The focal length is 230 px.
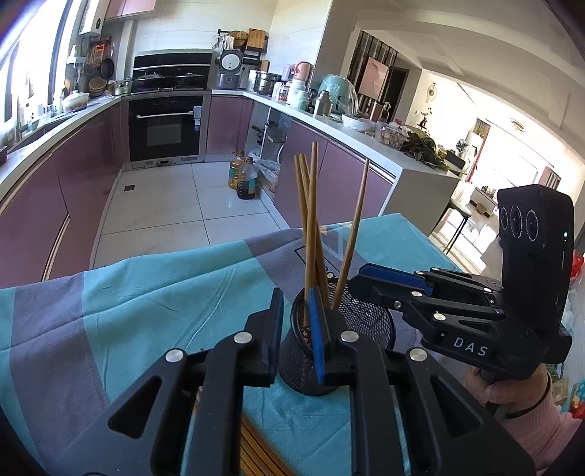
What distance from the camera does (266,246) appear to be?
0.350 metres

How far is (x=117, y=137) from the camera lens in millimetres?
1443

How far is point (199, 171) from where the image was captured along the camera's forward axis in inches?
78.61

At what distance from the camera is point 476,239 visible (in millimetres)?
2960

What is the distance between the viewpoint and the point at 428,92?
3.420m

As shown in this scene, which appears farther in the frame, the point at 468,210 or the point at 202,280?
the point at 468,210

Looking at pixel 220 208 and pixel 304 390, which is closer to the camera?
pixel 304 390

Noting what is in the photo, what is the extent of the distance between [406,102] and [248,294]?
4893 millimetres

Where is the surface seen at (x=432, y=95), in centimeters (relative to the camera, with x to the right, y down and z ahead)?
(300.7, -308.4, 347.0)

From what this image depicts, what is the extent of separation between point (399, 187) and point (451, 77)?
14.496 feet

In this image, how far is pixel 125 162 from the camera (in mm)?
1680

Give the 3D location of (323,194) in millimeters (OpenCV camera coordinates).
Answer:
(134, -198, 1009)

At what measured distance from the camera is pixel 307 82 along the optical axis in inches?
56.05

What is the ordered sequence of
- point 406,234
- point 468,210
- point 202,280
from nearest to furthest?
point 202,280 < point 406,234 < point 468,210

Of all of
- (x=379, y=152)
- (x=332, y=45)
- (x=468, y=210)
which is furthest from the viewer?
(x=468, y=210)

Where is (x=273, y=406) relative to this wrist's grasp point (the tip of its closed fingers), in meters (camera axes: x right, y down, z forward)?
(-0.020, 0.133, 0.048)

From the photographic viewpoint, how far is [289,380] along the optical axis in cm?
19.3

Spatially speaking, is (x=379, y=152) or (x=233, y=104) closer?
(x=379, y=152)

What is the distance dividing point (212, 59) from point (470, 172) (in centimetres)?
512.0

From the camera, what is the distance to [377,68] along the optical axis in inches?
106.61

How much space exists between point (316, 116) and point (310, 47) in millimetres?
905

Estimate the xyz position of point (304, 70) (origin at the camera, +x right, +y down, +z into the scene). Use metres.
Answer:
(0.077, -1.242, 1.335)

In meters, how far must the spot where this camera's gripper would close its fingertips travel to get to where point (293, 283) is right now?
0.182

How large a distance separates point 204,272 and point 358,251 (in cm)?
26.8

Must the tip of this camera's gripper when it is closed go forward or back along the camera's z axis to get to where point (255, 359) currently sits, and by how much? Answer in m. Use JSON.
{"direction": "back", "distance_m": 0.062}

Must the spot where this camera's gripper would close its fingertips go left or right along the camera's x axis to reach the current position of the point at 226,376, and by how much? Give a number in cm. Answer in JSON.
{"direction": "left", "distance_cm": 2.0}

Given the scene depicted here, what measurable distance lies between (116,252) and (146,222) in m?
0.330
